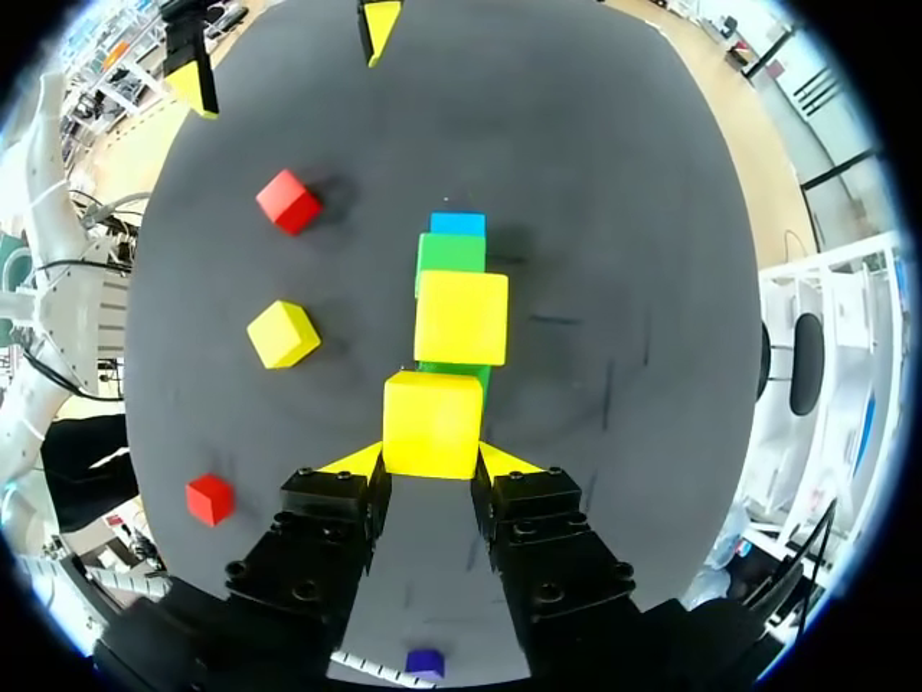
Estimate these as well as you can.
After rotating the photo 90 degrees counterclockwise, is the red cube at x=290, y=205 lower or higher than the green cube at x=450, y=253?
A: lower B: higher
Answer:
A
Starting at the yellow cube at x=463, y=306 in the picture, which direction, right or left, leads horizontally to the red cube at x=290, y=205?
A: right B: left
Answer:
B
